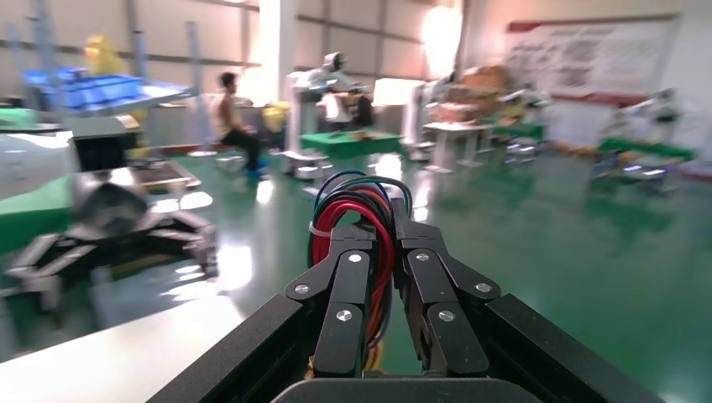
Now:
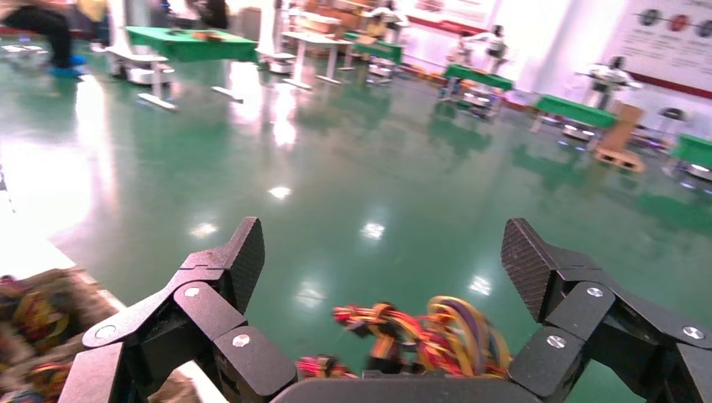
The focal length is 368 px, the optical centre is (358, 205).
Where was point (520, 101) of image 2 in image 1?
[708, 171]
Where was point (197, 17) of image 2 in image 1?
[350, 119]
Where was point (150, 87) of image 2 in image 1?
[312, 181]
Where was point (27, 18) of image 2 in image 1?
[234, 137]
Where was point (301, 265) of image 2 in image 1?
hidden
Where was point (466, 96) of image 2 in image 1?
[627, 170]
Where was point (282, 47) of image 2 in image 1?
[423, 137]
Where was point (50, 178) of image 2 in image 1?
[239, 262]
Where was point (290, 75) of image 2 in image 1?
[429, 161]
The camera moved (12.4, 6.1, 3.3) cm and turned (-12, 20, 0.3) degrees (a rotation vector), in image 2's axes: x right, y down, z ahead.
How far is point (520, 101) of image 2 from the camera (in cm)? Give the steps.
Match in image 1: (708, 171)
Lens distortion: small
With the camera's turn undone = (708, 171) rotated by (12, -20, -0.3) degrees = (526, 105)
Parallax in x = 526 − 520 = 6 px, too small to triangulate
Estimated depth ≈ 531.9 cm
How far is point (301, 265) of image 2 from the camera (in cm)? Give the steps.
Match in image 1: hidden, so can't triangulate
Estimated depth ≈ 178.8 cm
